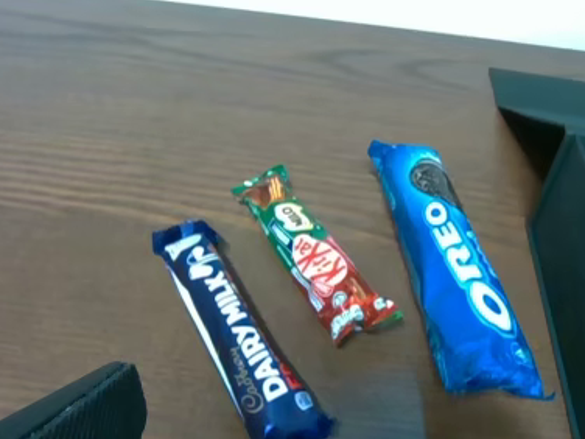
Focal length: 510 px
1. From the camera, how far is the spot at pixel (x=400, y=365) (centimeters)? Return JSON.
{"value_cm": 26.0}
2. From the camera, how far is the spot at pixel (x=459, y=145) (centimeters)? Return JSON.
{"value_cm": 40.4}
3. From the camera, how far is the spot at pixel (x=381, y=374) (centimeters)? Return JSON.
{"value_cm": 25.6}
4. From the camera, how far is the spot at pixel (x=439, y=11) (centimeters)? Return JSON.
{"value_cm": 56.1}
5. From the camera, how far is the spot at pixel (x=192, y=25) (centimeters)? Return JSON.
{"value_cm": 54.9}
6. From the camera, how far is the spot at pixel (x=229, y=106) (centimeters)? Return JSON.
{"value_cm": 43.7}
